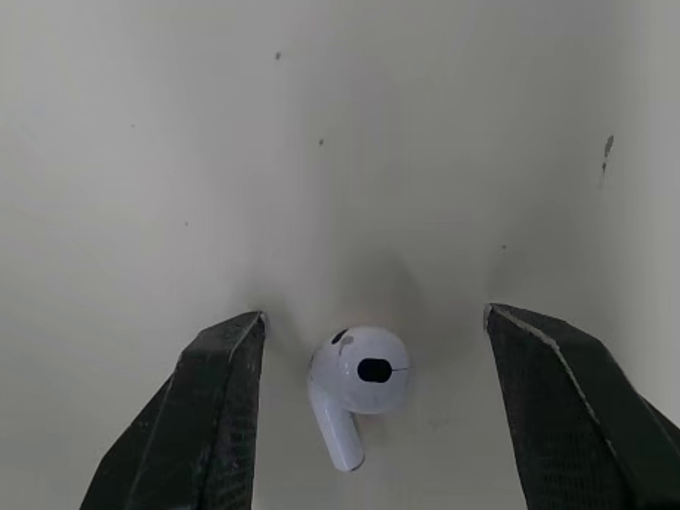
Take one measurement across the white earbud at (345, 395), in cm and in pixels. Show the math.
Real size ≈ 2.3 cm
Edges: (321, 432), (388, 333)
Size in pixels = √((388 − 321)² + (432 − 333)²) = 120 px
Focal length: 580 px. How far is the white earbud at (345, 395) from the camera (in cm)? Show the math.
Distance from the camera = focal length × real size / size in pixels = 580 × 2.3 / 120 = 11.1 cm
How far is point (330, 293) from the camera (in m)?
0.107
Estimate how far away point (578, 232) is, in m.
0.107
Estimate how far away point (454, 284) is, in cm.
10.8
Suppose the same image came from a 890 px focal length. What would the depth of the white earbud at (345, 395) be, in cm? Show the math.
Distance from the camera = focal length × real size / size in pixels = 890 × 2.3 / 120 = 17.1 cm
